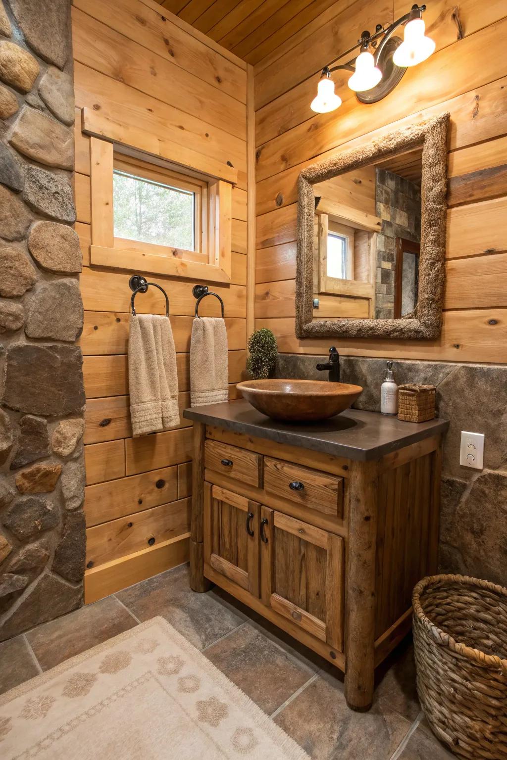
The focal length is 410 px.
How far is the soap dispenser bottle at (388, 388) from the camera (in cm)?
158.3
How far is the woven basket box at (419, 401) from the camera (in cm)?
144.6
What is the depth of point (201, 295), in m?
1.994
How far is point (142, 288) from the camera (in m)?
1.755
